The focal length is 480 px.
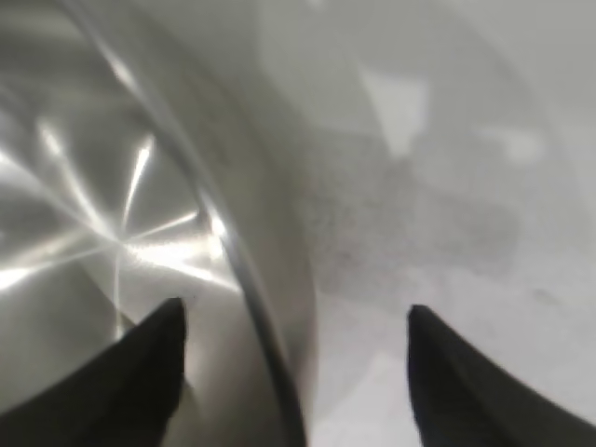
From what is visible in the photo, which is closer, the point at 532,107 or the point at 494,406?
the point at 494,406

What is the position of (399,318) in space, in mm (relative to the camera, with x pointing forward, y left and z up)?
(189, -39, -42)

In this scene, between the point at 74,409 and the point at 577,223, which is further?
the point at 577,223

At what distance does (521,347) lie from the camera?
177 mm

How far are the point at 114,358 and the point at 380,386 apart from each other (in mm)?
138

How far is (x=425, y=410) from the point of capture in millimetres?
108

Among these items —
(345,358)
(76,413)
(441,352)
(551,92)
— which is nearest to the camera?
(76,413)

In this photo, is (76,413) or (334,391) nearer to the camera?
(76,413)

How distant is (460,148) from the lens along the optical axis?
0.165 m

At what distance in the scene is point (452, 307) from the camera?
181mm

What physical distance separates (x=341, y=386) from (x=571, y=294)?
9.9 centimetres

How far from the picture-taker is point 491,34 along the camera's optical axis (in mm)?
153

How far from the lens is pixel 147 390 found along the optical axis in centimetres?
9.5

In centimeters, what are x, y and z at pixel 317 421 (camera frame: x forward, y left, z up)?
(21.7, -0.7, -9.4)

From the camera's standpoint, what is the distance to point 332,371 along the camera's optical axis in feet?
0.681

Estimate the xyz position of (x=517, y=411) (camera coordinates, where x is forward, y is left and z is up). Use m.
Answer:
(0.077, -0.034, -0.031)

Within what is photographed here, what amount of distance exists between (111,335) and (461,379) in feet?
0.507

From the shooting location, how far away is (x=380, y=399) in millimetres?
203

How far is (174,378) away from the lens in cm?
11.1

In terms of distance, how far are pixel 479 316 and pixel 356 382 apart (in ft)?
0.199

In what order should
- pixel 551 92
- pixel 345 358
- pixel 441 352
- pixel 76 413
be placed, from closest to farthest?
pixel 76 413 → pixel 441 352 → pixel 551 92 → pixel 345 358

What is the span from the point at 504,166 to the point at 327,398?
12.3 centimetres
